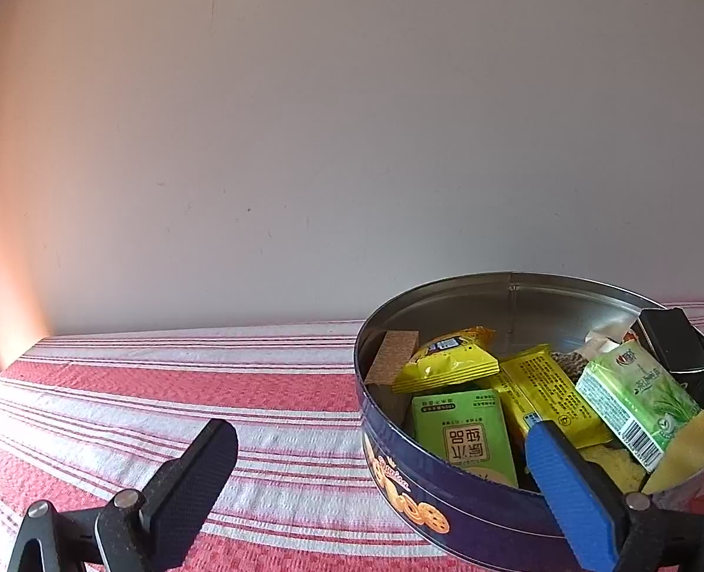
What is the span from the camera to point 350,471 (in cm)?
21.0

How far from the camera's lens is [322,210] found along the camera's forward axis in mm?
391

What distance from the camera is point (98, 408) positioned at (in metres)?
0.290

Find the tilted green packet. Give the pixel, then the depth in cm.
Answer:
[634,400], 13.9 cm

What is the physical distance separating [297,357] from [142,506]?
298 millimetres

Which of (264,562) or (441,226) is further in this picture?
(441,226)

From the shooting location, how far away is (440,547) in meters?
0.144

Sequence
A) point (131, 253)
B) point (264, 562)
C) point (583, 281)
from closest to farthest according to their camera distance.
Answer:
point (264, 562) → point (583, 281) → point (131, 253)

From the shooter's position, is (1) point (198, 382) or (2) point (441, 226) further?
(2) point (441, 226)

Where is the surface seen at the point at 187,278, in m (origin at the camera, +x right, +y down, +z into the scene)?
(-0.215, -0.014, 0.440)

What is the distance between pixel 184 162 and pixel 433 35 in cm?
31.3

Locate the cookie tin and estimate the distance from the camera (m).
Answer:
(494,521), 0.114 m

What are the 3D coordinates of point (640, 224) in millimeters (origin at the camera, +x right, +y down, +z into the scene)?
(356, -88, 343)

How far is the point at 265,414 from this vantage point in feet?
0.900

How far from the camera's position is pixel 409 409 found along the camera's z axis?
7.93 inches

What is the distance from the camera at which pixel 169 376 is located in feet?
1.127

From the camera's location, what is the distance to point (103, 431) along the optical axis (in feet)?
0.842

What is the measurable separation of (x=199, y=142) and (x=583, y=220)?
1.493 feet

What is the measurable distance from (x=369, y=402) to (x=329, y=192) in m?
0.269
